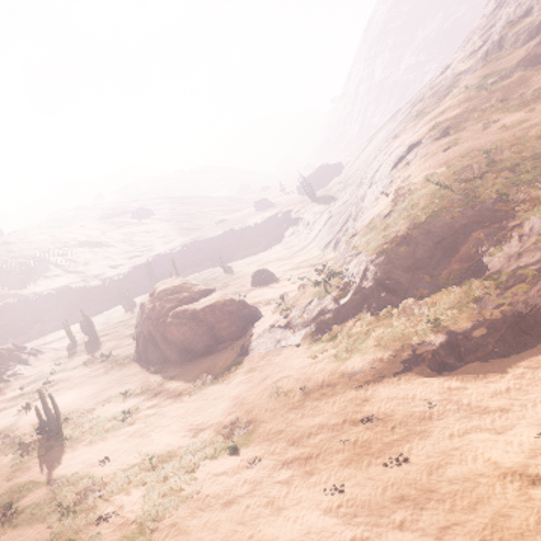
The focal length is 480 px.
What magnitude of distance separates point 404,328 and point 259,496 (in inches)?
400

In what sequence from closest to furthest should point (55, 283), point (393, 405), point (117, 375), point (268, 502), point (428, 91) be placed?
point (268, 502) < point (393, 405) < point (117, 375) < point (428, 91) < point (55, 283)

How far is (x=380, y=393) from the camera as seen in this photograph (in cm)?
1976

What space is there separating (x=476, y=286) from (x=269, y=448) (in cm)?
1154

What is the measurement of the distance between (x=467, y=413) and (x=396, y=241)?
11.5m

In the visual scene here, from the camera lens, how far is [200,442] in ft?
69.1

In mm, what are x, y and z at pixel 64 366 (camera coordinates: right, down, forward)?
(-19187, 8884, 43112)

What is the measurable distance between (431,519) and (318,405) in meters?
7.55

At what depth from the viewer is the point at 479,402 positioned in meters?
17.5

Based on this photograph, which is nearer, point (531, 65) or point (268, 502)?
point (268, 502)

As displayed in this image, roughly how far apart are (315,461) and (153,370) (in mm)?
17992

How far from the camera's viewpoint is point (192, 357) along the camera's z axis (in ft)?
107

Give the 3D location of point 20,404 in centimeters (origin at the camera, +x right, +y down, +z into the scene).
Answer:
(-1941, 1035, 3572)

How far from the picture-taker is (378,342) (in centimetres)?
2235

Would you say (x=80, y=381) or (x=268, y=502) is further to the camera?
(x=80, y=381)

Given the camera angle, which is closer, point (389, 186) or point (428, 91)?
point (389, 186)

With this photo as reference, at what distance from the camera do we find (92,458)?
74.2 ft

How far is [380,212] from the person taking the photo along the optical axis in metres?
31.2

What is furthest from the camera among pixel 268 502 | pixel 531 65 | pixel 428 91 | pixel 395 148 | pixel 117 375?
pixel 428 91

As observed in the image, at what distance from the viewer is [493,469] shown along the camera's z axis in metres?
14.3

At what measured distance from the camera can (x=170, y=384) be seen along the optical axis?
29.2 meters

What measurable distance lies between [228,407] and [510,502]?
12613 millimetres

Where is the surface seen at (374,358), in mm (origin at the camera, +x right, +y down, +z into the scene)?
(4388, 3842, 21558)
